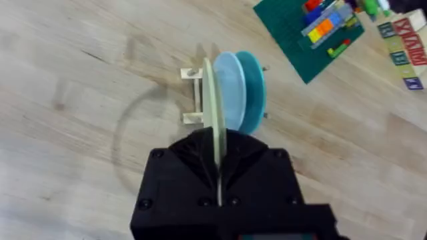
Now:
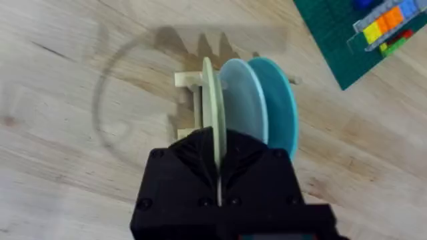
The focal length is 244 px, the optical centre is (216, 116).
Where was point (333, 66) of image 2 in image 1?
[296, 66]
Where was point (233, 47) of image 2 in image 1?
[221, 53]
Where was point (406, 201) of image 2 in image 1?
[374, 177]
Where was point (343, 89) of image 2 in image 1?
[306, 83]
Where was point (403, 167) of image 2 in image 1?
[366, 147]
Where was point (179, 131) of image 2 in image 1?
[184, 114]
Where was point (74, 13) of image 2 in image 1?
[111, 31]
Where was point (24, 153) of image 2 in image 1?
[68, 132]
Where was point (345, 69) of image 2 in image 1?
[306, 68]
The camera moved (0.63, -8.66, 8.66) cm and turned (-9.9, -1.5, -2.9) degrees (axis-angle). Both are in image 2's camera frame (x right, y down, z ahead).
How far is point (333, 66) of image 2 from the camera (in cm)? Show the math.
Same point in image 1: (296, 66)
Lens distortion: small
With the camera's turn undone = (296, 66) rotated by (9.9, 1.5, 2.9) degrees = (311, 24)
Parallax in y = 24 - 66 = -42 px
Pixels from centre = 24 - 116 = -92 px
Depth = (focal length * move down - pixels from centre * move ahead) / parallax = (244 * (-8.66) - (-92) * 8.66) / (-42) = (-2113.04 - (-796.72)) / (-42) = -1316.32 / (-42) = 31.3 cm
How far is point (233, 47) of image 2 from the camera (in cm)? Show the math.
Same point in image 1: (221, 53)
Lens distortion: small
With the camera's turn undone = (221, 53) rotated by (9.9, 1.5, 2.9) degrees = (232, 6)
Parallax in y = 6 - 47 = -41 px
Pixels from centre = 6 - 116 = -110 px
Depth = (focal length * move down - pixels from centre * move ahead) / parallax = (244 * (-8.66) - (-110) * 8.66) / (-41) = (-2113.04 - (-952.6)) / (-41) = -1160.44 / (-41) = 28.3 cm
